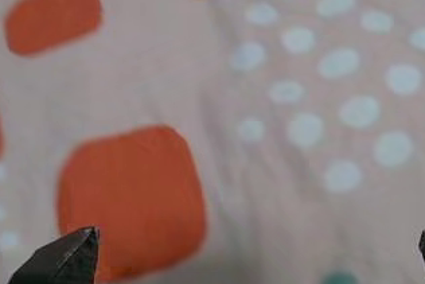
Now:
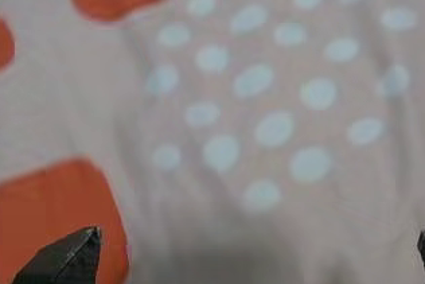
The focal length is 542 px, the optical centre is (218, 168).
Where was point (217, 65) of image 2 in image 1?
[303, 45]
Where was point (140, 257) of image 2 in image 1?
[218, 226]
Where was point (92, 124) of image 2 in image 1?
[177, 93]
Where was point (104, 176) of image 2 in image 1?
[186, 145]
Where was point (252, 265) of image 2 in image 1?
[327, 244]
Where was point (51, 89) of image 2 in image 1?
[138, 57]
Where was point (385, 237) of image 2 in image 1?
out of view
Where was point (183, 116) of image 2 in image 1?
[268, 92]
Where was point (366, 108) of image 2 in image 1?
out of view
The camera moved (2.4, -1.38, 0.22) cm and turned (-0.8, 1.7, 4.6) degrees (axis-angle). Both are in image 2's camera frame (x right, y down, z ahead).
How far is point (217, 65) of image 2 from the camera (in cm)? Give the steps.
Same point in image 1: (303, 45)
Lens distortion: small
With the camera's turn undone = (303, 45) rotated by (0.8, -1.7, -4.6) degrees = (276, 32)
Shift in x = 276 - 217 = 59 px
Pixels from centre = 276 - 218 = 58 px
Depth = (focal length × move right - pixels from centre × move ahead) / shift = (542 × 2.4 - 58 × 0.22) / 59 = (1300.8 - 12.76) / 59 = 1288.04 / 59 = 21.8 cm
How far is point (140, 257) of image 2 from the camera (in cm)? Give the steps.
Same point in image 1: (218, 226)
Lens distortion: small
With the camera's turn undone = (218, 226) rotated by (0.8, -1.7, -4.6) degrees = (206, 219)
Shift in x = 206 - 140 = 66 px
Pixels from centre = 206 - 218 = -12 px
Depth = (focal length × move right - pixels from centre × move ahead) / shift = (542 × 2.4 - (-12) × 0.22) / 66 = (1300.8 - (-2.64)) / 66 = 1303.44 / 66 = 19.7 cm
